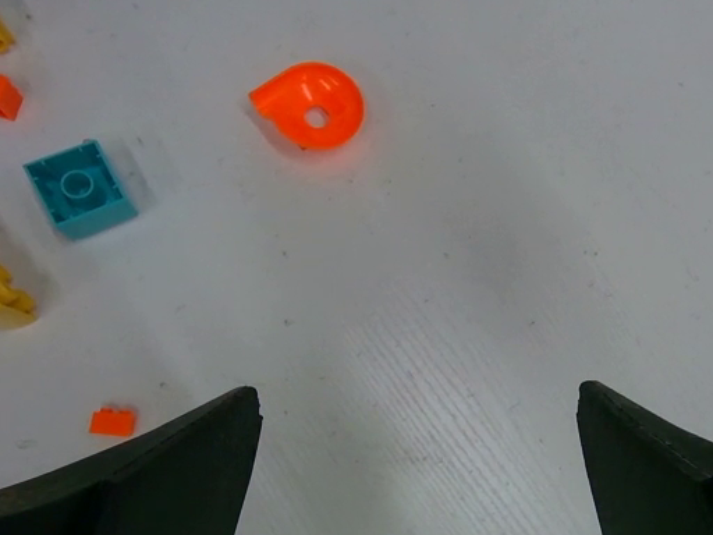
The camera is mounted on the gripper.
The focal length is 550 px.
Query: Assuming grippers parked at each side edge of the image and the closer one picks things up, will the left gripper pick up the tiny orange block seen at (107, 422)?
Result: Yes.
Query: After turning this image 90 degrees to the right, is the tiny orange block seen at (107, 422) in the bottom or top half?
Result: Top.
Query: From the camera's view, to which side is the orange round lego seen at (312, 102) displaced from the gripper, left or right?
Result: Left.
